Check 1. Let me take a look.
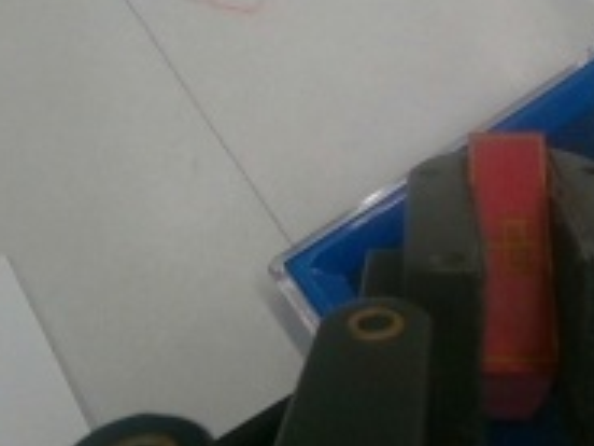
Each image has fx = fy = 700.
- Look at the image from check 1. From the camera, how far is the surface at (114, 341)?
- 14.7 cm
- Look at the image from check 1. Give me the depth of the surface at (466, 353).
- 7.8 cm
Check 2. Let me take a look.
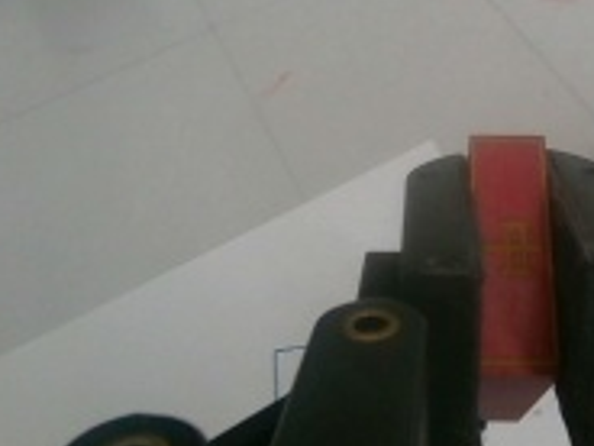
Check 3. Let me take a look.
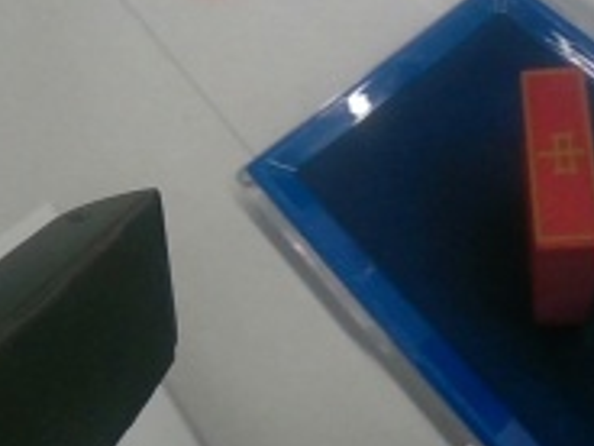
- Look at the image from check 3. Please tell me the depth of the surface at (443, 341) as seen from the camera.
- 13.8 cm
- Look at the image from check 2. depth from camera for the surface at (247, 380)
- 19.5 cm
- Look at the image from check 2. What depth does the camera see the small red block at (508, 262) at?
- 9.2 cm
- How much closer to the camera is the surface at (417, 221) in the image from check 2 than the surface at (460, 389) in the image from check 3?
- 4.4 cm
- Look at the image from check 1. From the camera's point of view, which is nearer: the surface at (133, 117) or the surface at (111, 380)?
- the surface at (111, 380)
